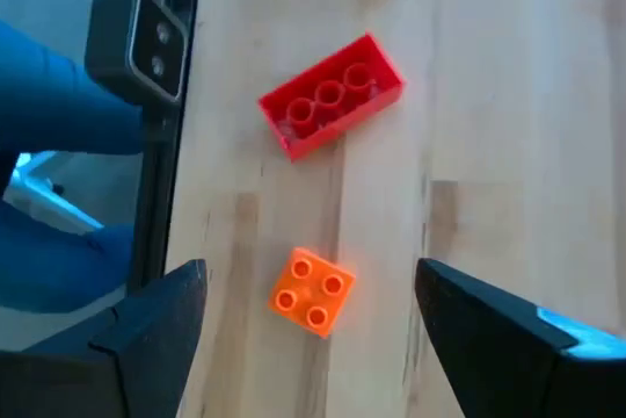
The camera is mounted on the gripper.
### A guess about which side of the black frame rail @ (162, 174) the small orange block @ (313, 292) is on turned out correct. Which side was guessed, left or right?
right

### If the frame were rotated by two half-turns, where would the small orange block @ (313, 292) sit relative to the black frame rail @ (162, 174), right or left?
right

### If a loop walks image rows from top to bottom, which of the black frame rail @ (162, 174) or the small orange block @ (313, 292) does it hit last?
the small orange block

